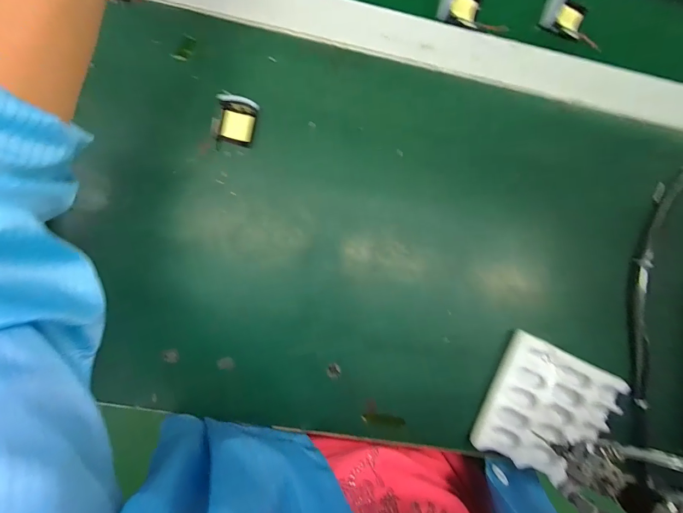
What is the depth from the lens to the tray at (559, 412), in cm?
38.9
